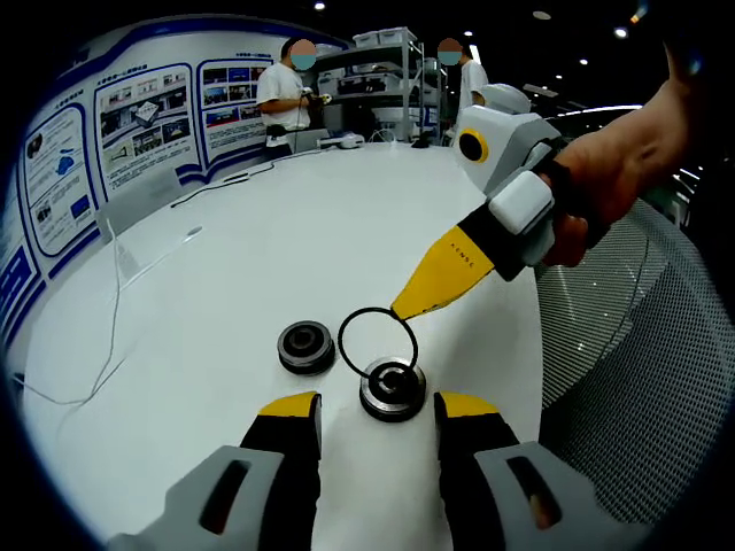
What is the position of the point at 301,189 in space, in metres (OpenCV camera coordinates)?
(-0.183, -0.228, 0.561)

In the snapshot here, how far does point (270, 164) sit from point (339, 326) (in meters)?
1.096

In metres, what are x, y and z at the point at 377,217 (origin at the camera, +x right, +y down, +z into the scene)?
(0.005, -0.106, 0.395)

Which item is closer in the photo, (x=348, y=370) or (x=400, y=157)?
(x=348, y=370)

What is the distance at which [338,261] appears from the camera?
0.294 m

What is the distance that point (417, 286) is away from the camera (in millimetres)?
106

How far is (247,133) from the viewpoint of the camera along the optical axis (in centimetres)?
192.4

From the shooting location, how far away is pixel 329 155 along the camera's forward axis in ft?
3.412

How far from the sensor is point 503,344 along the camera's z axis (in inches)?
7.31

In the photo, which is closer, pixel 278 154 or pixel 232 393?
pixel 232 393

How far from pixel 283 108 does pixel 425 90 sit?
245.3 cm

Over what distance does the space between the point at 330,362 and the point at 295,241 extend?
217mm

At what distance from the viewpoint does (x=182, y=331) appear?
199 millimetres

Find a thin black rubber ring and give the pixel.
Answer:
(378, 340)

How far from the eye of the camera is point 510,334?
0.194m

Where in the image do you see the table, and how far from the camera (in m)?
[173,277], 0.279 m

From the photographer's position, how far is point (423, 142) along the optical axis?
1.310 metres

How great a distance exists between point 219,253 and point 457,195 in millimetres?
482
